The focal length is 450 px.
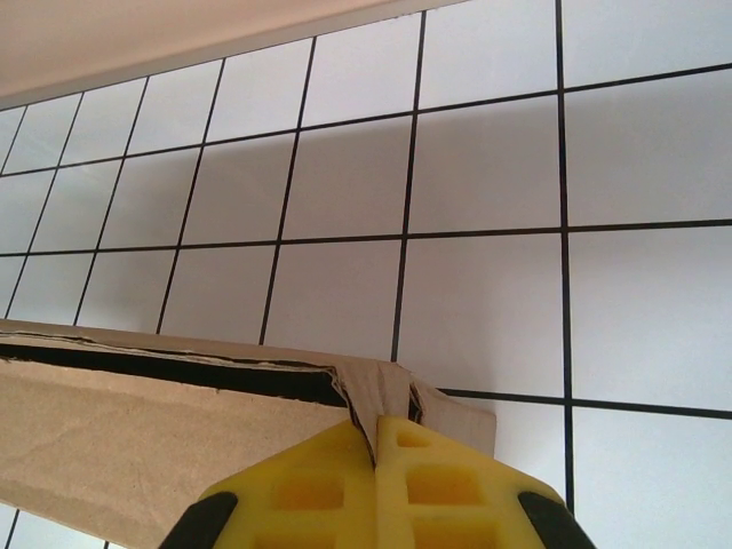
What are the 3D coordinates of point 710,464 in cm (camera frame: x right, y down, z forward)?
(16.2, 8.7, 21.0)

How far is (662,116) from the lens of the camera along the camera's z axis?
0.880ft

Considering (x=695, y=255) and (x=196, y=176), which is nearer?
(x=695, y=255)

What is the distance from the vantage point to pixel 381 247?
31.0cm

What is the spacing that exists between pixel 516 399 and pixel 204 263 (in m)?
0.255

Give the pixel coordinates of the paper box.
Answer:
(138, 439)

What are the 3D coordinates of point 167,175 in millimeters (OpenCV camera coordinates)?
(-182, -95, 414)

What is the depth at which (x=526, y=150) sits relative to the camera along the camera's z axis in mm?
293

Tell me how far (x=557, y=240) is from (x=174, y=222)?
30.8cm

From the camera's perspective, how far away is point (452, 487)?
0.071 metres

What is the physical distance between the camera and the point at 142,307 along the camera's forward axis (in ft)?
1.227

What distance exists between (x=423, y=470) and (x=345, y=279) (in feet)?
0.803

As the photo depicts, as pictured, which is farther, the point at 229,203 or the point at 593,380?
the point at 229,203

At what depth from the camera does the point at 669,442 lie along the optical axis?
21.9cm

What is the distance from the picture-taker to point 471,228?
0.953ft

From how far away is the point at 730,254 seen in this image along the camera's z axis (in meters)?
0.234

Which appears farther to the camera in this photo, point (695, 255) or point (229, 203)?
point (229, 203)

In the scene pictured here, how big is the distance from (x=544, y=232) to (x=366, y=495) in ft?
0.798
